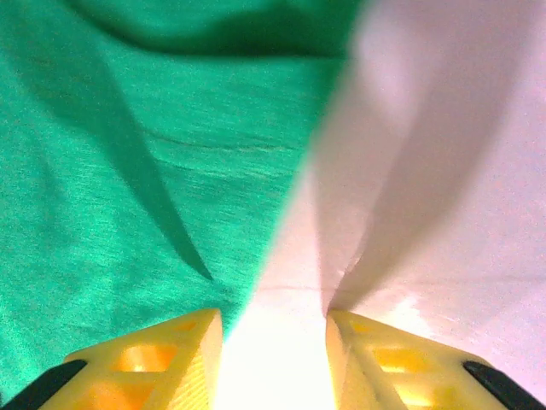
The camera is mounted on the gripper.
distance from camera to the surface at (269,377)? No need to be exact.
About 0.12 m.
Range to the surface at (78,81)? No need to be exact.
About 0.07 m.
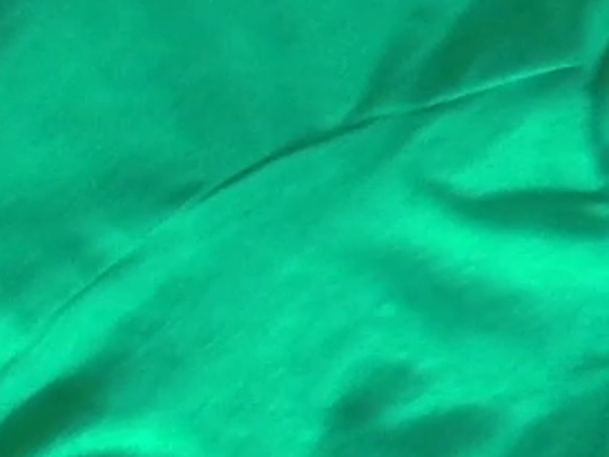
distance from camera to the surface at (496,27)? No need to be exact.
About 0.19 m.
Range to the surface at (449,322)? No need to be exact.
About 0.18 m.
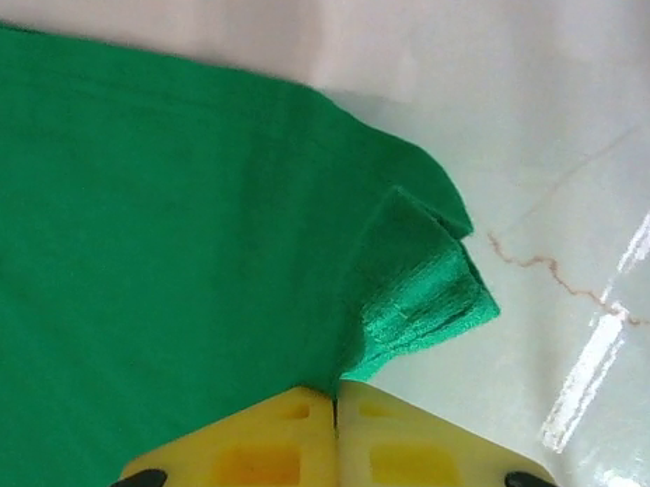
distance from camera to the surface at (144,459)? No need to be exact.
About 0.07 m.
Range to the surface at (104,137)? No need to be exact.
About 0.20 m.
